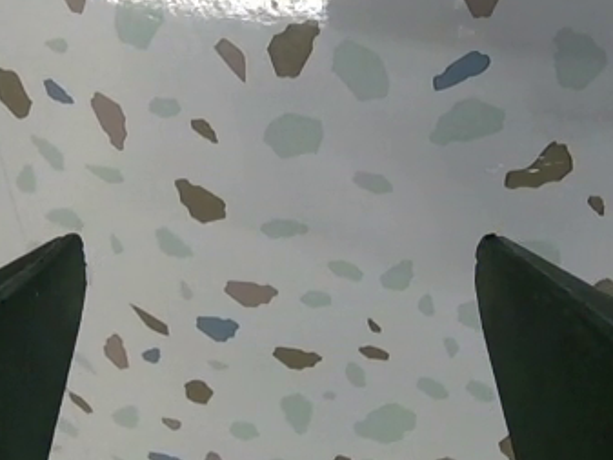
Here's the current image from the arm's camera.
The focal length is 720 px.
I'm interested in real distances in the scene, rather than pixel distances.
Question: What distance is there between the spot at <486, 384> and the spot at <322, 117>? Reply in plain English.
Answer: roughly 104 mm

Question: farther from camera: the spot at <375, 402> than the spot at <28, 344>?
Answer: yes

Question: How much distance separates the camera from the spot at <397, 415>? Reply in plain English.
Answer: Its depth is about 264 mm.

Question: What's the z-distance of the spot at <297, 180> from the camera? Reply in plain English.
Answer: About 220 mm.

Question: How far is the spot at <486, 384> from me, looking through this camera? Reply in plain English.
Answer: 239 mm or so.

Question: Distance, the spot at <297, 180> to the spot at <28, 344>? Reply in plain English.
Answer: approx 117 mm

